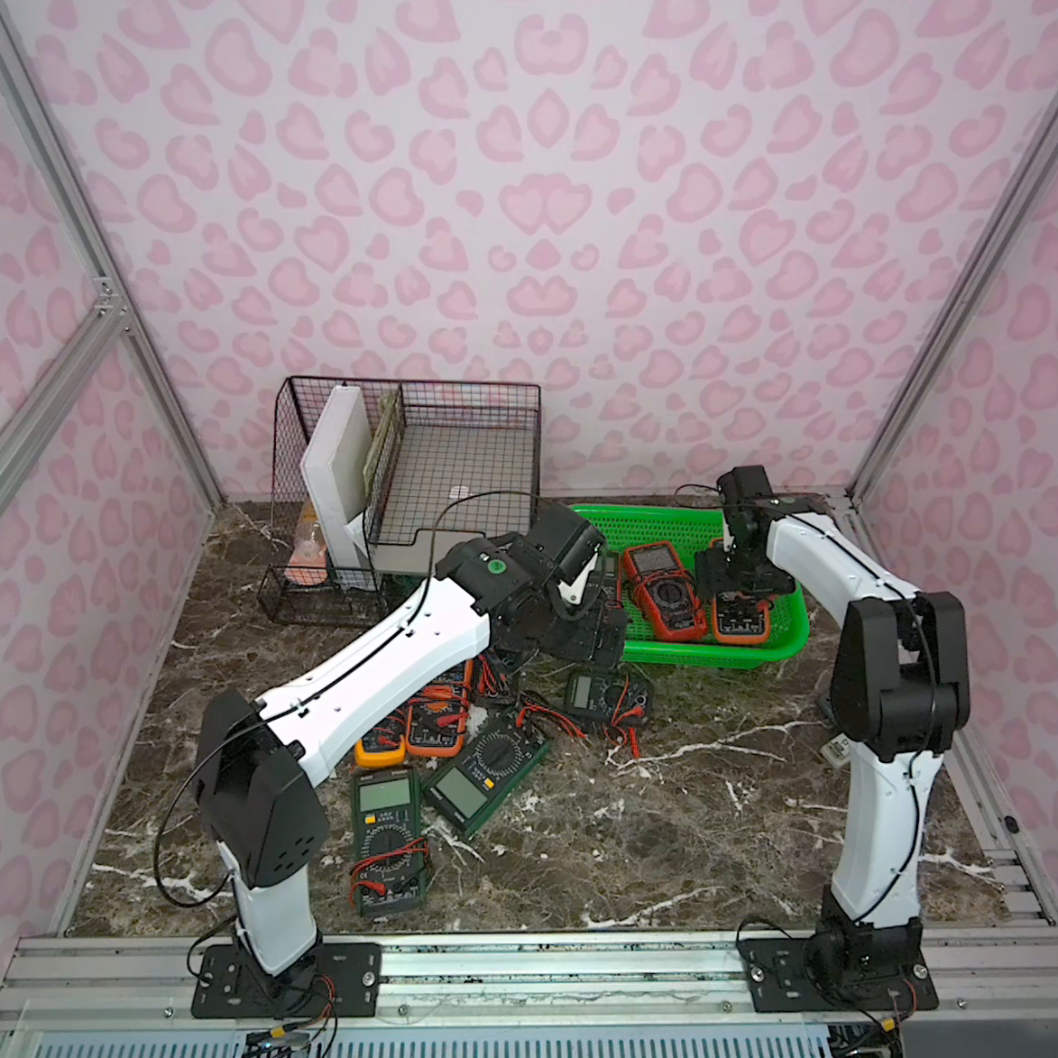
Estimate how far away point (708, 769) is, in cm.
90.7
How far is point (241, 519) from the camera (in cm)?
120.9
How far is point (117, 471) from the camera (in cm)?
99.0
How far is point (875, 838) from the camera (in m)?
0.61
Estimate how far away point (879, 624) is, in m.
0.56
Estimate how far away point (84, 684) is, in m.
0.91
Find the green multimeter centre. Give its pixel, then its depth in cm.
(495, 759), 88.7 cm
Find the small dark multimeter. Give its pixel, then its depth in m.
(616, 698), 0.920 m
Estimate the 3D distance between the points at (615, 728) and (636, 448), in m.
0.51
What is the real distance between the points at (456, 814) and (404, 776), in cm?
8.5
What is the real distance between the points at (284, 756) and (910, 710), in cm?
50.4
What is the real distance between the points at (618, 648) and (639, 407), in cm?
56.0
